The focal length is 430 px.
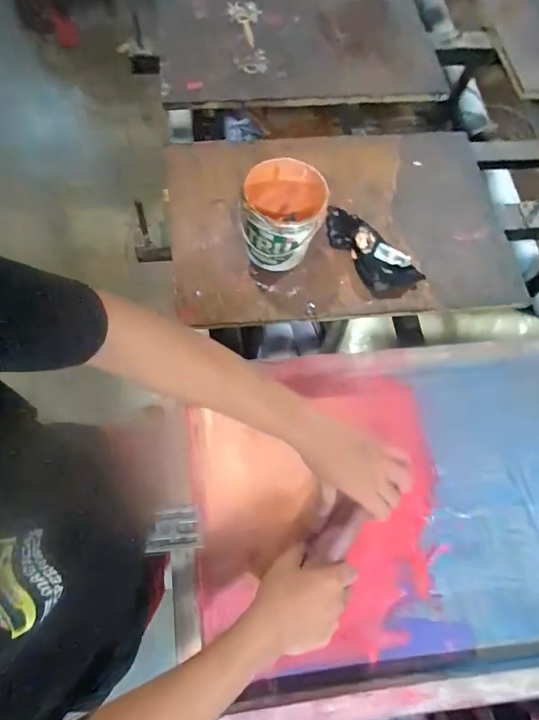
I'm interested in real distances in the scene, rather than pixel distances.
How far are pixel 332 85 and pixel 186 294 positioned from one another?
0.703m

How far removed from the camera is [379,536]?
59.2 cm

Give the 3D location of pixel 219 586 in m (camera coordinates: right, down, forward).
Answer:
(-0.068, 0.302, 0.550)

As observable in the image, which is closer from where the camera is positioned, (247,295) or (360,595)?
(360,595)

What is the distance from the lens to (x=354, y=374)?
2.152 ft

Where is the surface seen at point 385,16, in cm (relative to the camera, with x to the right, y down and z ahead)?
(26.6, -80.5, 109.3)

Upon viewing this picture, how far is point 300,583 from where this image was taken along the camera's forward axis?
424 millimetres

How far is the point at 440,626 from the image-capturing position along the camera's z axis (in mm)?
544

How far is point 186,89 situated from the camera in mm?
965

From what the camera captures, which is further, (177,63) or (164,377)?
(177,63)

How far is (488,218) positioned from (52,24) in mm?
2353

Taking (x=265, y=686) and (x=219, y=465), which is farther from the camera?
(x=219, y=465)

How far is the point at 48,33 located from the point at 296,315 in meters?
2.345

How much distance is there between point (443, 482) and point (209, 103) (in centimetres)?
86.1

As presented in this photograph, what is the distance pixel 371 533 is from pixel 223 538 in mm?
205

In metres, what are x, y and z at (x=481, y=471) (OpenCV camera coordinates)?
(0.305, 0.164, 0.642)

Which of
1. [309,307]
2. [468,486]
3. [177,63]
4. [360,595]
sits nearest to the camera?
[360,595]

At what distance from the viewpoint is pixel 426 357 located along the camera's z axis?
0.682 metres

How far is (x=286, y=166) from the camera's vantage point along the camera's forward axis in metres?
0.679

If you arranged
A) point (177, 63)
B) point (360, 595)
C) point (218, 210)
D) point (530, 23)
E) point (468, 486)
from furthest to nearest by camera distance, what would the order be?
point (530, 23), point (177, 63), point (218, 210), point (468, 486), point (360, 595)

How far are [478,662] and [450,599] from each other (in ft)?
0.234

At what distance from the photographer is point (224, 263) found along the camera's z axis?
0.751 m

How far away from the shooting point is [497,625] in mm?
554
